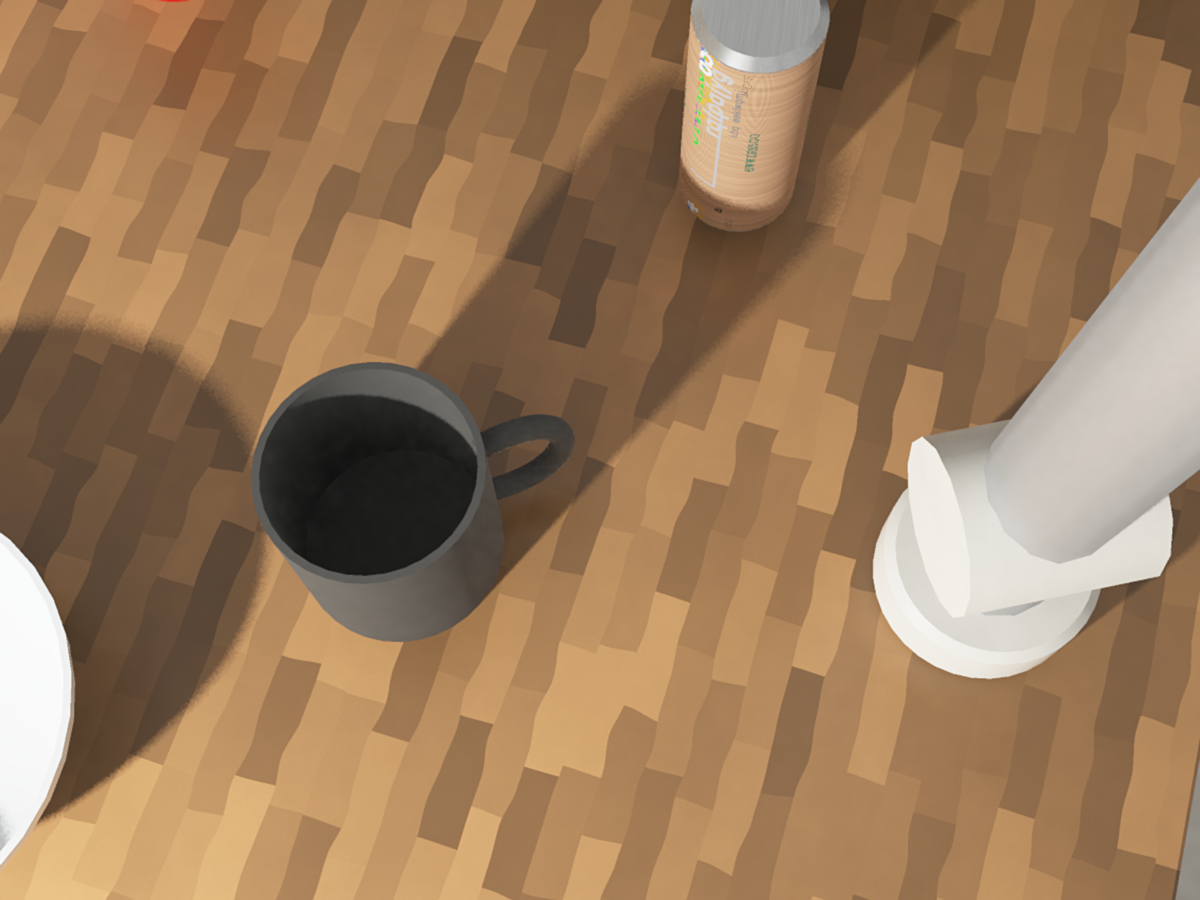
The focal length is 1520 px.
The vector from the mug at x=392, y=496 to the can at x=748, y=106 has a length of 9 in.
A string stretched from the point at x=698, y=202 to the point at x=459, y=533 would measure 8 in.
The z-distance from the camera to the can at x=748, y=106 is 23 in.
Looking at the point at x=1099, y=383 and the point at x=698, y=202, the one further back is the point at x=698, y=202.
